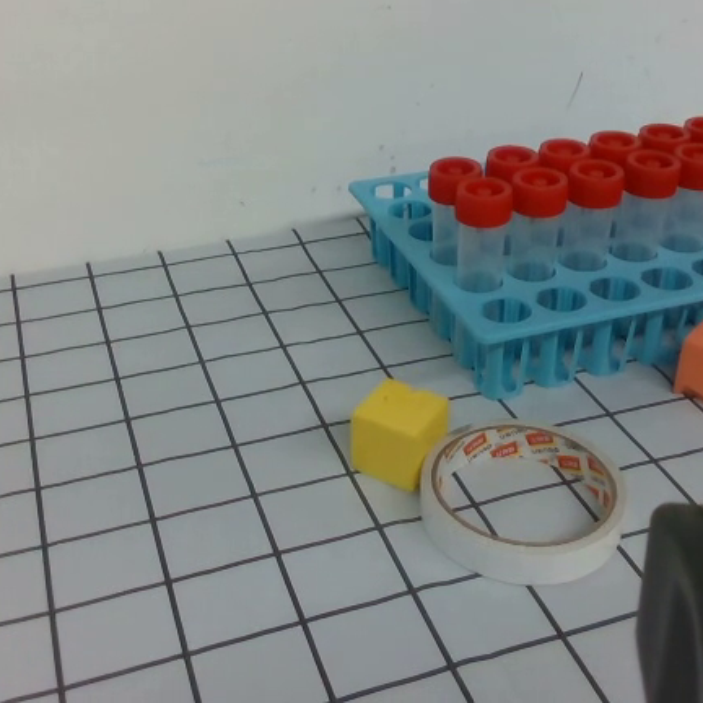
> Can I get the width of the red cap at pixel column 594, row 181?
2.8 centimetres
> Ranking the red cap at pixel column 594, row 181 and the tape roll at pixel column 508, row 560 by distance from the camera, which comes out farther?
The red cap
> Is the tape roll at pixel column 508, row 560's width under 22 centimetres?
Yes
